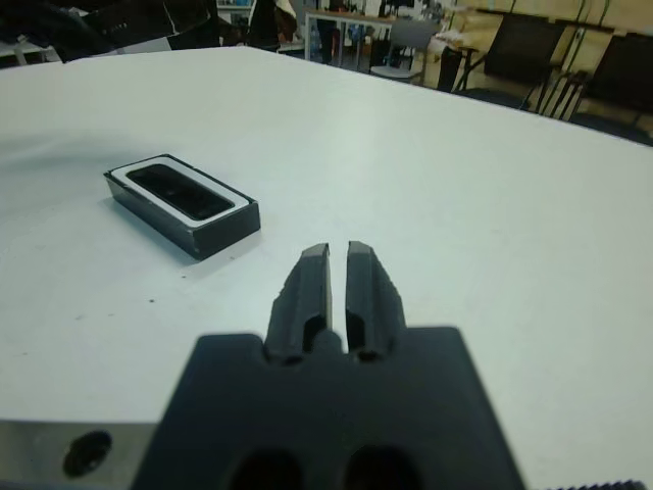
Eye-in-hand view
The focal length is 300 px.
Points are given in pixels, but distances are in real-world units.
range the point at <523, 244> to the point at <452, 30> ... 325.3cm
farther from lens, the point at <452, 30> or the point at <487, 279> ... the point at <452, 30>
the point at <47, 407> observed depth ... 11.4cm
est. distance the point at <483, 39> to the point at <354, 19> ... 123.9cm
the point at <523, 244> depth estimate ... 22.3cm
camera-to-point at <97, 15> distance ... 22.8cm
